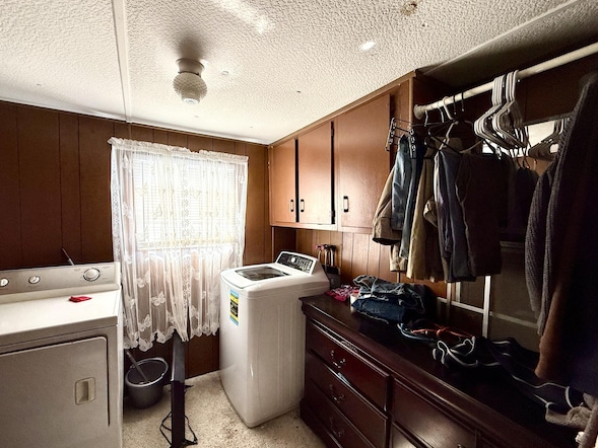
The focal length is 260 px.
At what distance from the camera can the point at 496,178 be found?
1035 millimetres

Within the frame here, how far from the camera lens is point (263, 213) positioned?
2.62m

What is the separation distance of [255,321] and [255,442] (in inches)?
30.9

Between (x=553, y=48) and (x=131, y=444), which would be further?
(x=131, y=444)

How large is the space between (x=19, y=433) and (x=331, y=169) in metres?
2.13

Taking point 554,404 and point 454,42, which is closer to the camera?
point 554,404

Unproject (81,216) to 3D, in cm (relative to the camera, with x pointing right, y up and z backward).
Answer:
(-164, 6, -185)

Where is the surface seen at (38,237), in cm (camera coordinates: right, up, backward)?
(-184, -10, -171)

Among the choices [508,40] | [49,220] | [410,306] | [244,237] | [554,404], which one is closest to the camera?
[554,404]

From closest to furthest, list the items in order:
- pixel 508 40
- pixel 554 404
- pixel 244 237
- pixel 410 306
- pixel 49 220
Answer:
pixel 554 404 → pixel 508 40 → pixel 410 306 → pixel 49 220 → pixel 244 237

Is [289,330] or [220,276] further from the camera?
[220,276]

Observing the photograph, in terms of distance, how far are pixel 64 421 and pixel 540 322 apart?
192cm

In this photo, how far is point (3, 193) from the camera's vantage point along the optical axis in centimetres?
161

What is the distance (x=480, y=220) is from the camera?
3.17 feet

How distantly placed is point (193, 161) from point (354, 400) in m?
2.09

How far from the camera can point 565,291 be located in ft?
1.87

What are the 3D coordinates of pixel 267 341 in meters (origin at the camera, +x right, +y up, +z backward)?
(-0.23, -0.82, -1.76)

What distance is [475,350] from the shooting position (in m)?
1.07

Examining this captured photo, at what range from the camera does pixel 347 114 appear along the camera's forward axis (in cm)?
168

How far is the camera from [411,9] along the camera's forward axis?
91 centimetres

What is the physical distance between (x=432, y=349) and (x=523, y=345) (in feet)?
1.30

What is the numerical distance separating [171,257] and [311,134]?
1.54m

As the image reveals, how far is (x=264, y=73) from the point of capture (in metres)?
1.31
